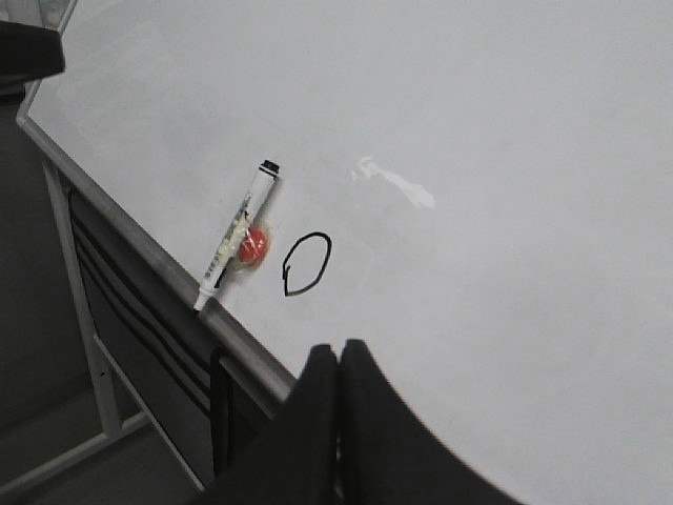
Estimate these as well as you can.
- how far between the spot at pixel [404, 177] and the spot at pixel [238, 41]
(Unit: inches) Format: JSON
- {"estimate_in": 8.9}
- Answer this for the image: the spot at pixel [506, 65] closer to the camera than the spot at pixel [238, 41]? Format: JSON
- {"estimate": true}
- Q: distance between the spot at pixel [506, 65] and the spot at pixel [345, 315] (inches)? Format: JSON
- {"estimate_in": 7.5}
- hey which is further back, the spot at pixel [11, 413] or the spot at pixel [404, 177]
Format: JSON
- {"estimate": "spot at pixel [11, 413]"}
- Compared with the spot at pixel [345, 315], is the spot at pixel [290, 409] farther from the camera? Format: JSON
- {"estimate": false}
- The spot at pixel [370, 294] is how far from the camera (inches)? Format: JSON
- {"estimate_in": 13.6}
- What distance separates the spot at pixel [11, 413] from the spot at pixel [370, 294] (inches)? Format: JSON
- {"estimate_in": 44.8}
